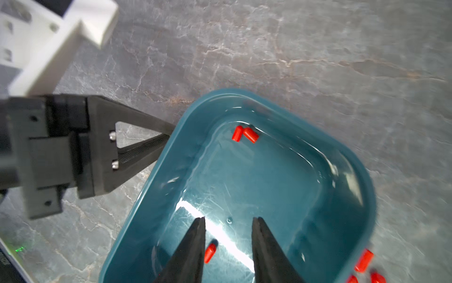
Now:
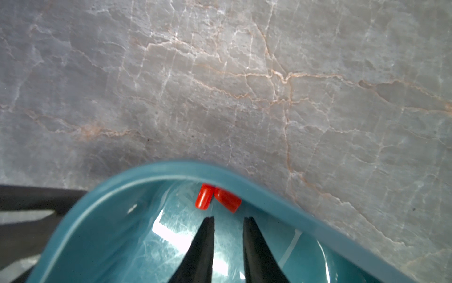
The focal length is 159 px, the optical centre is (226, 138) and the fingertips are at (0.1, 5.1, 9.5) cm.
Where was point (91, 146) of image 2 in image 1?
[174, 108]
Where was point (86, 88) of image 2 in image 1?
[174, 77]
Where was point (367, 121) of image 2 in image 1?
[346, 87]
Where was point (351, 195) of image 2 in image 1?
[335, 137]
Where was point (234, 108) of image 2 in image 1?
[256, 83]
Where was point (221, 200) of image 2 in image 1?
[247, 135]
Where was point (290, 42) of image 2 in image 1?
[291, 41]
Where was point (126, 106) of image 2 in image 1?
[194, 86]
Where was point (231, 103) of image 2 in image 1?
[253, 81]
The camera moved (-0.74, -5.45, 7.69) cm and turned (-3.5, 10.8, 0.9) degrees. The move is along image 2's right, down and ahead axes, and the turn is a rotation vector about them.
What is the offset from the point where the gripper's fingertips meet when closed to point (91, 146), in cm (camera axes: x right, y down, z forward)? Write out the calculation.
Same point in image 1: (174, 108)
Lens distortion: small, but non-square pixels can throw off triangulation
Estimated depth ≈ 12.0 cm
Right of the camera = (x − centre x) × depth / focal length = (91 − 226) × 12.0 / 159 = -10.2 cm
Down from the camera = (y − centre y) × depth / focal length = (146 − 138) × 12.0 / 159 = 0.6 cm
Offset = (right, down, depth) − fingertips = (-10.2, 0.6, 12.0) − (0.1, 5.1, 9.5) = (-10.3, -4.5, 2.5) cm
Is that point where the fingertips would close? no
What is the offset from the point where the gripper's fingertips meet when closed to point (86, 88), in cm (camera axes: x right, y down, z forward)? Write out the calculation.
Same point in image 1: (174, 77)
Lens distortion: small
Without the rotation = (174, 77) rotated by (3.5, -10.8, -0.9) degrees = (135, 61)
Shift in x = 135 − 86 = 49 px
Pixels from centre = 135 − 226 = -91 px
Depth = (focal length × move right − pixels from centre × move ahead) / shift = (159 × (-0.74) − (-91) × 7.69) / 49 = (-117.66 − (-699.79)) / 49 = 582.13 / 49 = 11.9 cm
Right of the camera ≈ -10.5 cm
Down from the camera ≈ -3.5 cm
Offset = (right, down, depth) − fingertips = (-10.5, -3.5, 11.9) − (0.1, 5.1, 9.5) = (-10.6, -8.6, 2.4) cm
Is that point where the fingertips would close? no
